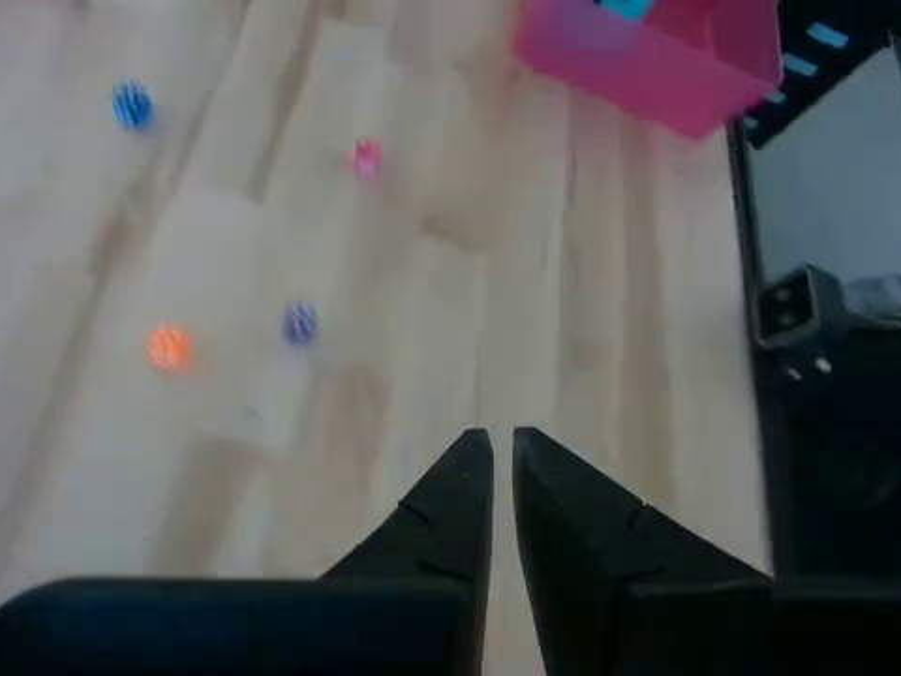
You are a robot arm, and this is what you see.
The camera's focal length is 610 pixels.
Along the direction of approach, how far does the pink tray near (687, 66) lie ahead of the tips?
35.1 centimetres
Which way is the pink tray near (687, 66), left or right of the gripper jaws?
right
